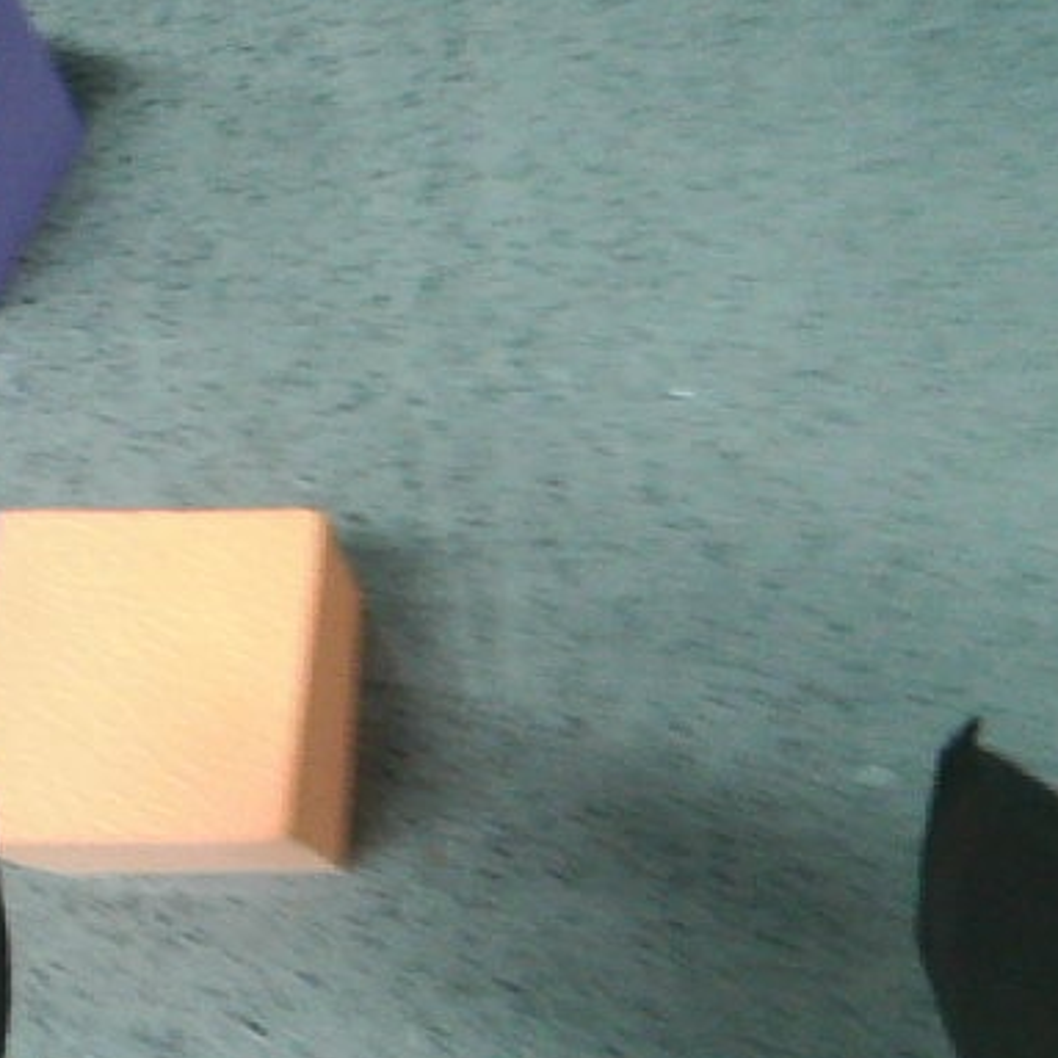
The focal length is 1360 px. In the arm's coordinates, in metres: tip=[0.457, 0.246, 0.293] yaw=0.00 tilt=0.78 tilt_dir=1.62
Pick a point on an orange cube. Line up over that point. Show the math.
Orange cube: at (158, 680)
Spot straight below the gripper: (517, 1004)
Error right in the image ≈ -0.059 m
Error up in the image ≈ 0.049 m
Image right, in the arm's axes = (cos(yaw), sin(yaw)) = (cos(0.00), sin(0.00)) = (1.000, 0.000)
Image up, in the arm's axes = (-sin(yaw), cos(yaw)) = (0.000, 1.000)
Move = error right · image right + error up · image up = -0.059 · (1.000, 0.000) + 0.049 · (0.000, 1.000) = (-0.059, 0.049) m
Goal = tip + move = (0.457, 0.246) + (-0.059, 0.049) = (0.398, 0.295) m
Length of the move = √((-0.059)² + 0.049²) = 0.077 m
Lined up before the move (within 0.02 m)? 0.077 ≥ 0.02, so no
